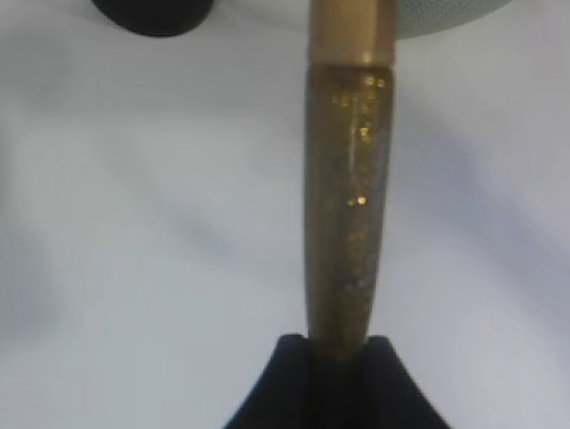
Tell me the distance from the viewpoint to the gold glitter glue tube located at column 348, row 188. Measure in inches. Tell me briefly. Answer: That's 3.6 in.
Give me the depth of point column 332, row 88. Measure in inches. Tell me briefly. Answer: About 3.5 in.
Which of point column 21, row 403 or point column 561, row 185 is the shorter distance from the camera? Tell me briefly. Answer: Point column 21, row 403 is closer to the camera.
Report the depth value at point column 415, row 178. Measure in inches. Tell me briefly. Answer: It's about 15.6 in away.
